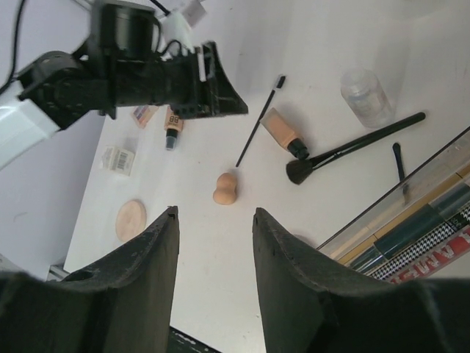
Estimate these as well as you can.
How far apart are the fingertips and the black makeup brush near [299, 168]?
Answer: Around 34 cm
